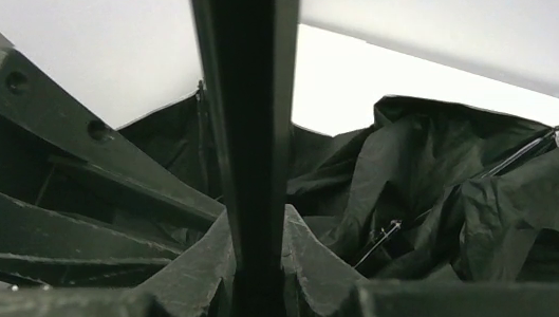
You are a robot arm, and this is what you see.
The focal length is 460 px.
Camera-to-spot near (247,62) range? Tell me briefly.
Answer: The spot near (247,62) sits about 48mm away.
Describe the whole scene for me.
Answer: A dark vertical bar runs down the middle of the view, with dark angled parts that have round holes on the left. Behind and to the right is crumpled dark fabric or plastic with folds and shiny highlights. The background at the top is pale, with a very bright white area.
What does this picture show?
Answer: It shows dark mechanical-looking parts in front of a crumpled, dark, bag-like material against a pale background.
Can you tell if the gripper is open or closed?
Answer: Not clear from this view
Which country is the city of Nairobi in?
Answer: Nairobi is in Kenya.
